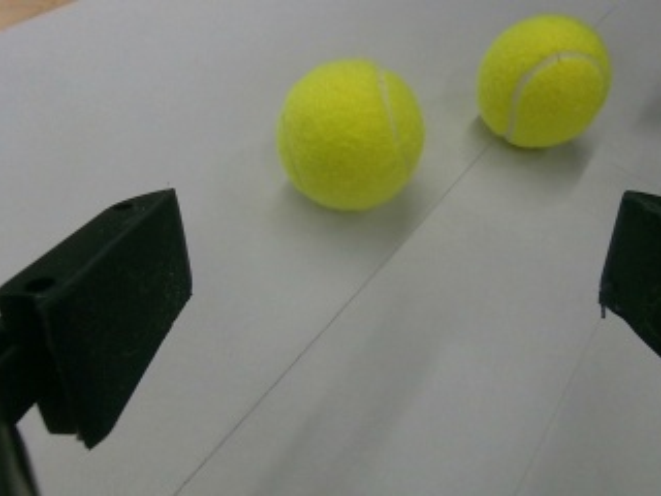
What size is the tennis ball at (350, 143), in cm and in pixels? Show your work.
Real size ≈ 6.2 cm
Edges: (350, 60), (350, 209)
Size in the image = 209 − 60 = 149 px
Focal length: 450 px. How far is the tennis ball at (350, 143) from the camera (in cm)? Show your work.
Distance = focal length × real size ÷ size in the image = 450 × 6.2 ÷ 149 = 18.7 cm
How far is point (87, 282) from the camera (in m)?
0.07
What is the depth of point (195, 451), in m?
0.15
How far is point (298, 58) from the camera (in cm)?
29.4
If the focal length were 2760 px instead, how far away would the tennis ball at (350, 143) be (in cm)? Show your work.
Distance = focal length × real size ÷ size in the image = 2760 × 6.2 ÷ 149 = 114.8 cm
